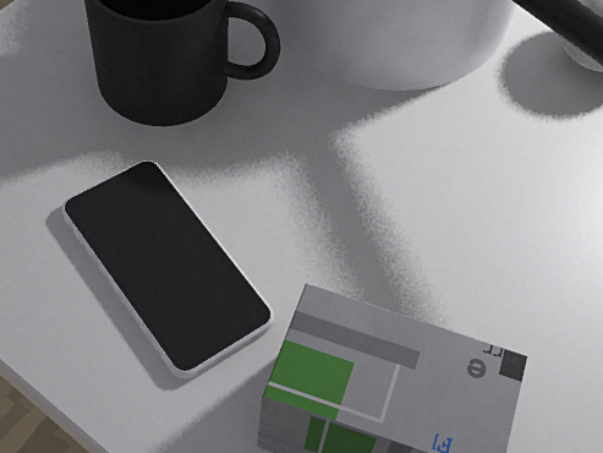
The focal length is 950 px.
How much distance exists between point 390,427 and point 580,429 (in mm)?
146

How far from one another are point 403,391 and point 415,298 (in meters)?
0.120

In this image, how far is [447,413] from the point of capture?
18.44 inches

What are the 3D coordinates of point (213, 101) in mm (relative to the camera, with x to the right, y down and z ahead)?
(-60, -85, 648)

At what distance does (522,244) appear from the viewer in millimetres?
612

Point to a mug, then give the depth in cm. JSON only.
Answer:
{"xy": [168, 52], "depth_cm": 58.2}

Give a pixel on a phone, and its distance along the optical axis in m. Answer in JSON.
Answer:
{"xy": [168, 268], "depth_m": 0.574}

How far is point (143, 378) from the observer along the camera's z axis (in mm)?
544

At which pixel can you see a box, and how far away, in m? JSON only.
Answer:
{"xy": [392, 402], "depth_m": 0.469}

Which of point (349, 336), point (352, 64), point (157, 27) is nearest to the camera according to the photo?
point (349, 336)

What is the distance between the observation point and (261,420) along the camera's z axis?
1.614 ft

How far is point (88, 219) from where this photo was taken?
0.588 meters

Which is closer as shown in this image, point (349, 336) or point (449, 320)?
point (349, 336)

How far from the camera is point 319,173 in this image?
631 millimetres

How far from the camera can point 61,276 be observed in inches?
22.65

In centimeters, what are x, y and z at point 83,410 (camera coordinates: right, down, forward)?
(-12.2, 10.3, 53.1)

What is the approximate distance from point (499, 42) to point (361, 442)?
349 millimetres

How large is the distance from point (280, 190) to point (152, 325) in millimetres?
128

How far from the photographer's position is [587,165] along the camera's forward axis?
2.134 ft

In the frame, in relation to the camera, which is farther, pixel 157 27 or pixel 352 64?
pixel 352 64
